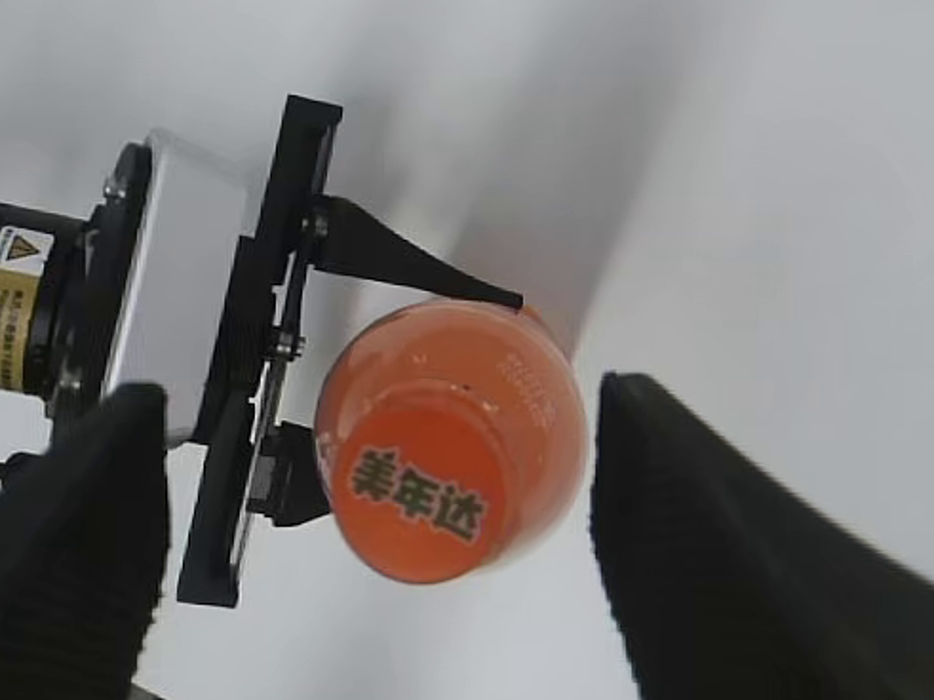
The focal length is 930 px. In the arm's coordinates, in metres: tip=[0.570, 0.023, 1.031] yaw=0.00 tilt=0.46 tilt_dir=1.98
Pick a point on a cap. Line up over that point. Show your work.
Cap: pixel (438, 482)
Spot straight below the gripper: (414, 414)
Offset right in the image ~ 0.004 m
Offset up in the image ~ -0.010 m
Image right, in the arm's axes = (cos(yaw), sin(yaw)) = (cos(0.00), sin(0.00)) = (1.000, 0.000)
Image up, in the arm's axes = (-sin(yaw), cos(yaw)) = (0.000, 1.000)
Move = offset right * image right + offset up * image up = 0.004 * (1.000, 0.000) + (-0.010) * (0.000, 1.000) = (0.004, -0.010) m
Goal = tip + move = (0.570, 0.023) + (0.004, -0.010) = (0.574, 0.013) m
Distance to move = sqrt(0.004**2 + (-0.010)**2) = 0.011 m
Lined up before the move (within 0.02 m)? 0.011 < 0.02, so yes
